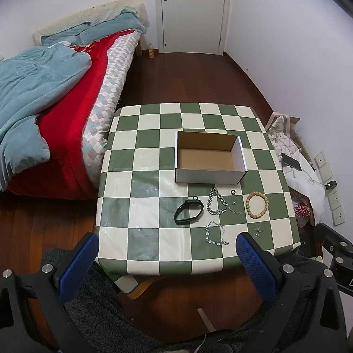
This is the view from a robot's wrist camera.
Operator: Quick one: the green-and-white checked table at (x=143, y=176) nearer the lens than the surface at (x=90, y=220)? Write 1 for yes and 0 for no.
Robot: 1
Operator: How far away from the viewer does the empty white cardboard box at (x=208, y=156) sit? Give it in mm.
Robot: Roughly 489 mm from the viewpoint.
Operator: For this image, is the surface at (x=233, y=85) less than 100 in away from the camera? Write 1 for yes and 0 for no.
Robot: 1
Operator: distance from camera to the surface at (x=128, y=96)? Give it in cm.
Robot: It's roughly 133.9 cm from the lens.
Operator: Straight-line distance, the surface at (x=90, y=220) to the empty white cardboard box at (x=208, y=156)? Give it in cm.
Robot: Roughly 71.8 cm.
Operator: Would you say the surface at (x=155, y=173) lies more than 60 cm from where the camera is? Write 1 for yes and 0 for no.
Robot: 0
